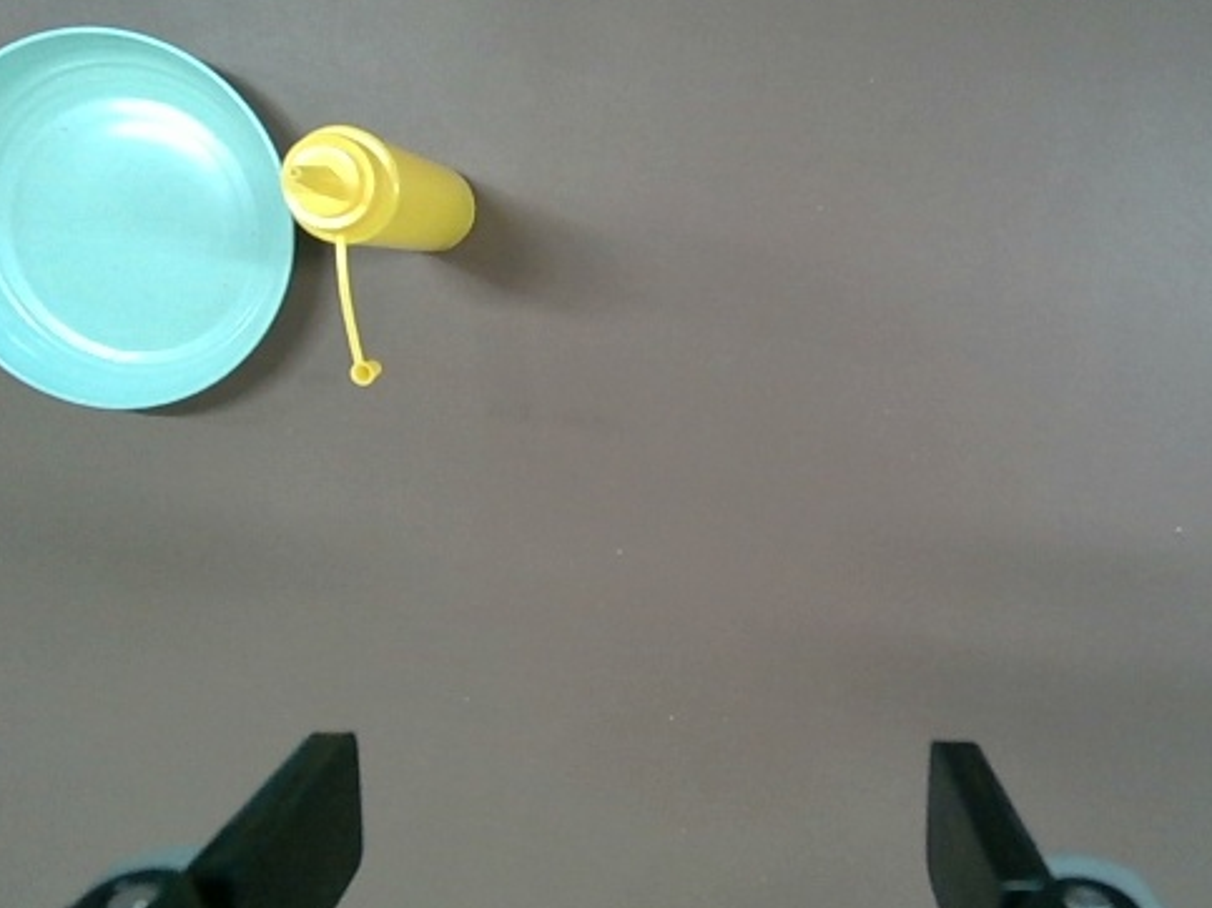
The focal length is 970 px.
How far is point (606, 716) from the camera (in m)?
0.567
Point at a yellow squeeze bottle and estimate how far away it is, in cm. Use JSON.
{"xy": [355, 189], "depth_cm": 38.2}
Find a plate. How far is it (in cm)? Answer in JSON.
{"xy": [104, 221], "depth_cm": 52.8}
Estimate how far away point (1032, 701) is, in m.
0.562
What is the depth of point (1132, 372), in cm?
53.5
